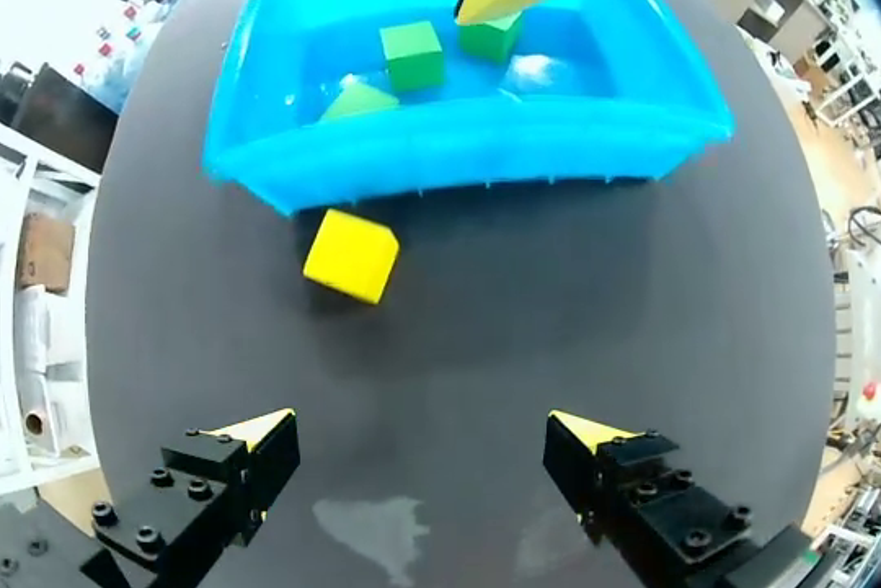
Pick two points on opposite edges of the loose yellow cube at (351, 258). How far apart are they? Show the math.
Physical span ≈ 3.3 cm
Endpoints: (339, 291), (366, 220)
Apparent span = √((366 − 339)² + (291 − 220)²) = 76 px
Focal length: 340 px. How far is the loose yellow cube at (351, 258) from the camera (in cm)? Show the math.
Depth = focal length × physical span / apparent span = 340 × 3.3 / 76 = 14.8 cm
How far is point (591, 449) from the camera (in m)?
0.072
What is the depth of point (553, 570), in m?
0.142
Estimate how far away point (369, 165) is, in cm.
13.2
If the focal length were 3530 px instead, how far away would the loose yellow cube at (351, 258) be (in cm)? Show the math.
Depth = focal length × physical span / apparent span = 3530 × 3.3 / 76 = 153.3 cm
